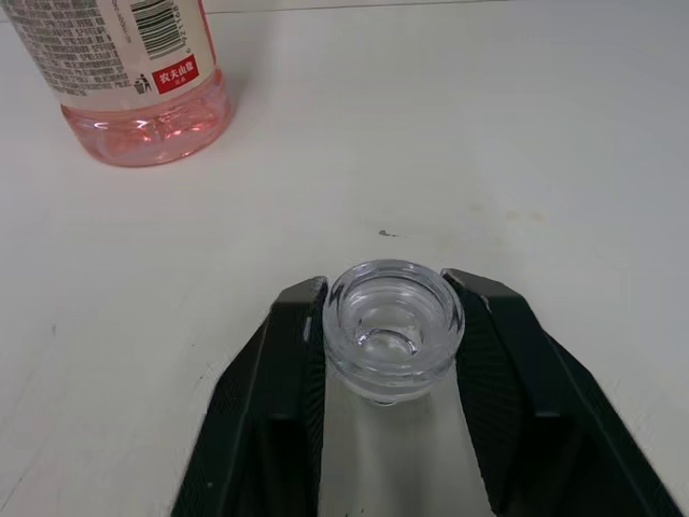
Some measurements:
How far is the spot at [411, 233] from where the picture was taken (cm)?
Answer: 14 cm from the camera.
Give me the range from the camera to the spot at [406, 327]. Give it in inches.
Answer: 4 in.
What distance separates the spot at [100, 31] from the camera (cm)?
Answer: 13 cm.
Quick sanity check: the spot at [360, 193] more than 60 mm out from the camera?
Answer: yes
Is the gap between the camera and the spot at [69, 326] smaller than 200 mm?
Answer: yes
